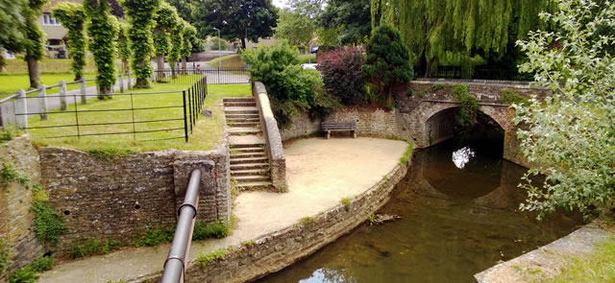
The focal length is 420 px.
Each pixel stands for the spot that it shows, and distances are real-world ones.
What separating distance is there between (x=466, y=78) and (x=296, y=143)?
36.6ft

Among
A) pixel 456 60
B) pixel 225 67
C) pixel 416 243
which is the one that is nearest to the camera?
pixel 416 243

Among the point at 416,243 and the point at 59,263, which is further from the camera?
the point at 416,243

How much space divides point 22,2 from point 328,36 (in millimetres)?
28268

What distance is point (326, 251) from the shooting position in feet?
34.1

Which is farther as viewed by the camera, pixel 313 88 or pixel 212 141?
pixel 313 88

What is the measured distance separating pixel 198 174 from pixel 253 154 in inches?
186

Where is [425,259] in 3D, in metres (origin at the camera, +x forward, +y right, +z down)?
(9.91, 2.80, 2.81)

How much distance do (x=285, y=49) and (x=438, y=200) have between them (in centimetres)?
848

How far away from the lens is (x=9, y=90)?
52.2 feet

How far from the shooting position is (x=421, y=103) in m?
20.8

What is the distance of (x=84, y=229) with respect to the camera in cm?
827

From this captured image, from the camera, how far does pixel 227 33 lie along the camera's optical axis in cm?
4331

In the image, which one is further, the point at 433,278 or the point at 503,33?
the point at 503,33

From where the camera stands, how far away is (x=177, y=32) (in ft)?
81.9

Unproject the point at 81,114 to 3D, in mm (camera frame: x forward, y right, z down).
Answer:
(11758, -6377, -758)

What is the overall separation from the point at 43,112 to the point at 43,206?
3336 mm

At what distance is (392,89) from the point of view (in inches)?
843

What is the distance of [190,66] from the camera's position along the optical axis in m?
42.5

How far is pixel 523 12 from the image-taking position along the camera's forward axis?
18297 mm

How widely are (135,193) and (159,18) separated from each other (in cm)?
1643

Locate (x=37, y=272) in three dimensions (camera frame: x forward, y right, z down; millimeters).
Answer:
(7504, -4848, 2368)

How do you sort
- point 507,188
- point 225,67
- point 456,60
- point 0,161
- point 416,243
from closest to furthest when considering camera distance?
point 0,161 → point 416,243 → point 507,188 → point 456,60 → point 225,67
